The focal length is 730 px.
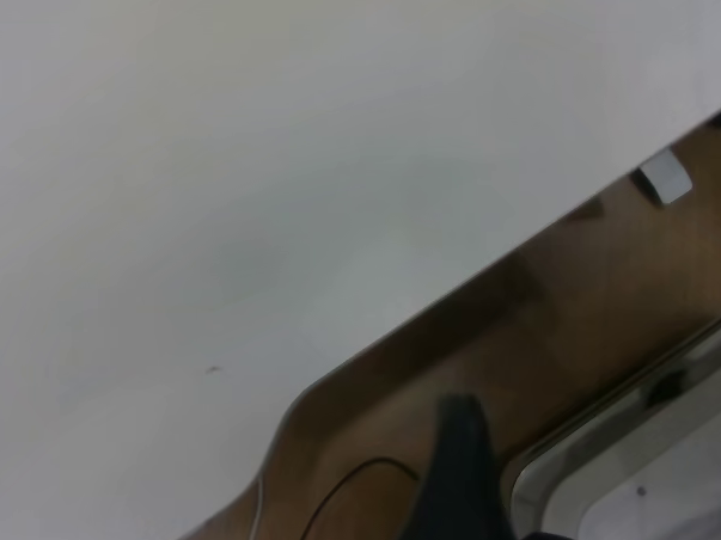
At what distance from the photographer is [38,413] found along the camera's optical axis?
14.23 inches

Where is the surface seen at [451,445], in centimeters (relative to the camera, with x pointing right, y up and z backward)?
(1.3, -2.5, -10.5)

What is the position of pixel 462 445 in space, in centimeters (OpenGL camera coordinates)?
(1.5, -2.5, -10.5)

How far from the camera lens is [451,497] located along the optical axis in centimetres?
9.2

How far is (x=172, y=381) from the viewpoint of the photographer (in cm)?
36.8

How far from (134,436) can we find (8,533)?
0.07 meters

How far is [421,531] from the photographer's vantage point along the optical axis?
0.09m

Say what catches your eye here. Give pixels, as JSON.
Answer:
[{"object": "wooden floor", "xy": [605, 306]}]

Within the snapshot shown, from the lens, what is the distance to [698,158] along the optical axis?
477 mm

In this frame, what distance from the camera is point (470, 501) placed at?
3.58 inches

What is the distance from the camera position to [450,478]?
9.7 cm

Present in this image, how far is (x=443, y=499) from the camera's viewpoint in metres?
0.09
